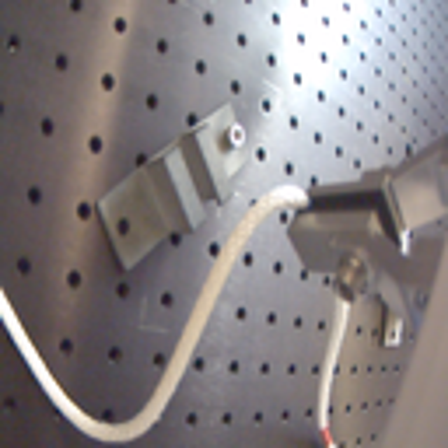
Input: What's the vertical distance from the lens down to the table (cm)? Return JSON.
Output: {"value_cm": 17.1}
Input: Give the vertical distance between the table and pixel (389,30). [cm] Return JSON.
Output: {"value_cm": 0.0}
